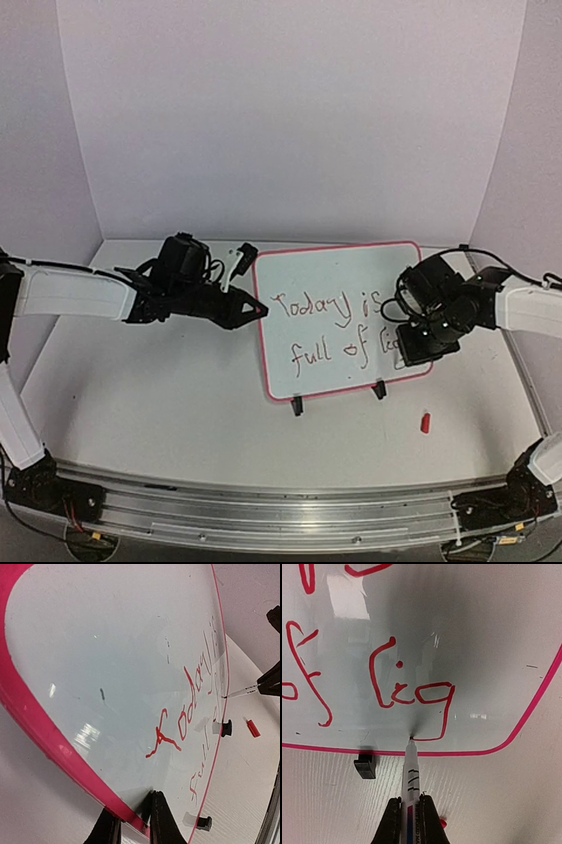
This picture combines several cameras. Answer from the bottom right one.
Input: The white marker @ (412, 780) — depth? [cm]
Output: 10.4
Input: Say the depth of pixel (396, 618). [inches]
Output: 3.5
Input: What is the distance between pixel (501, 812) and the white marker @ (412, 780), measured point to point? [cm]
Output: 16.5
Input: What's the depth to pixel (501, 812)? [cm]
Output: 20.3
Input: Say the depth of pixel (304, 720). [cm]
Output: 13.6
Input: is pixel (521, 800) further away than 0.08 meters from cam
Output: yes
